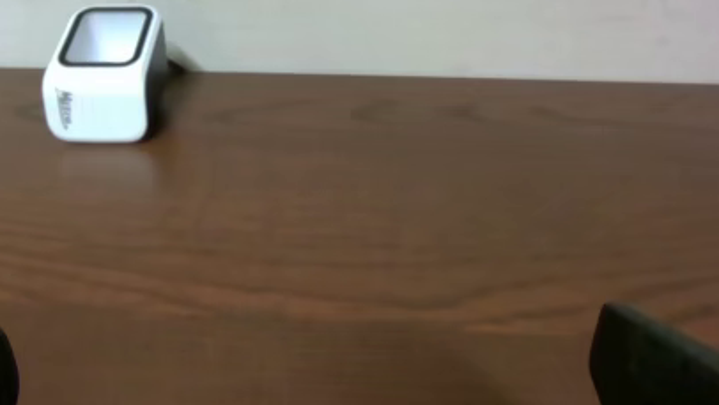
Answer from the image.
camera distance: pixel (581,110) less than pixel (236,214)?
no

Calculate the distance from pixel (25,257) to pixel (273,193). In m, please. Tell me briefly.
Straight line: 0.172 m.

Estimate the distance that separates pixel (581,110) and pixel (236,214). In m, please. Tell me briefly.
About 0.344 m.

